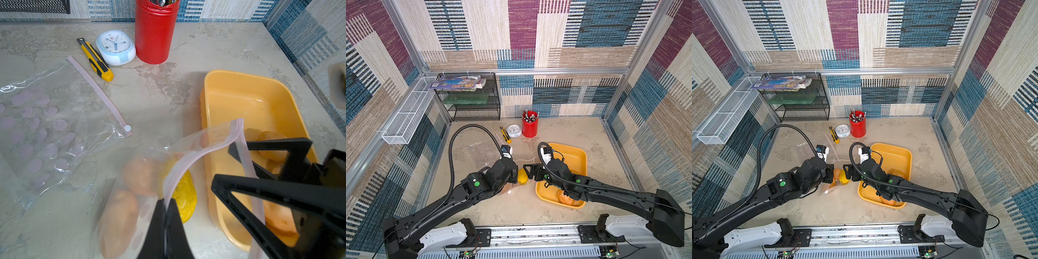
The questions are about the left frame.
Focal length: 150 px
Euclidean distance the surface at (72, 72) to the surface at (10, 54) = 16.0 centimetres
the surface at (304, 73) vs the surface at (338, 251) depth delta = 52.9 centimetres
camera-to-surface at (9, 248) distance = 22.3 centimetres
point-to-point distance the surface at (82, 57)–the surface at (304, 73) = 81.8 centimetres
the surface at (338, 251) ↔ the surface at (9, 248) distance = 39.4 centimetres
